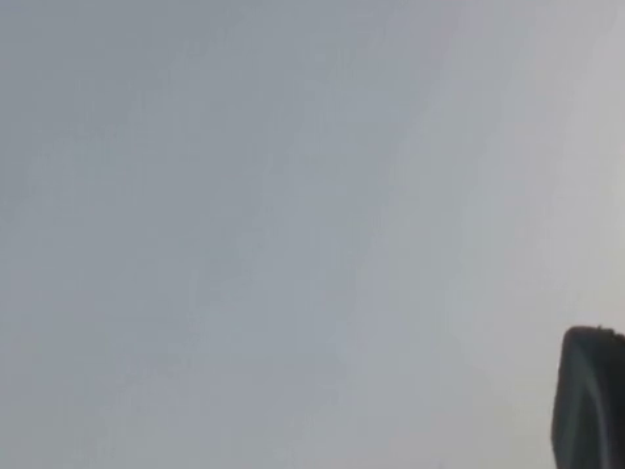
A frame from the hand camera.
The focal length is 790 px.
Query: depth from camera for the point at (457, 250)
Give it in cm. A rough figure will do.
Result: 78
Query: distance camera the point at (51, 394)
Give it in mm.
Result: 761
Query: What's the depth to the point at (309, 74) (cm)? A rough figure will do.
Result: 70
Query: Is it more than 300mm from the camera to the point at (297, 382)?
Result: Yes
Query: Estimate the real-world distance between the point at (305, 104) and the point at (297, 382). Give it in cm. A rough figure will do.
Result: 28
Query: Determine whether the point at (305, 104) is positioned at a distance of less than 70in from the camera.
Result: Yes
